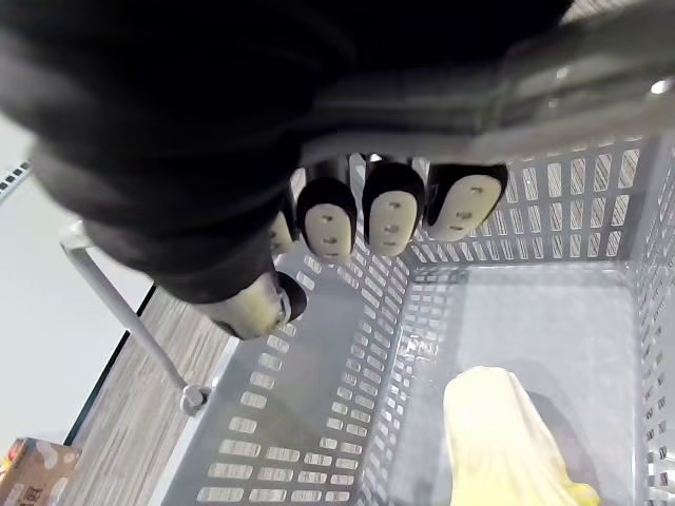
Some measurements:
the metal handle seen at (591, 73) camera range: 4.5 centimetres
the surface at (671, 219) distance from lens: 19.3 centimetres
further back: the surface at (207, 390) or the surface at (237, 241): the surface at (207, 390)
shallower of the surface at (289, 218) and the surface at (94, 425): the surface at (289, 218)
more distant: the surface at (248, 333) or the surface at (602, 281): the surface at (602, 281)
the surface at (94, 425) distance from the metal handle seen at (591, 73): 200.2 centimetres
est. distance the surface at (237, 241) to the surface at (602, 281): 30.9 centimetres
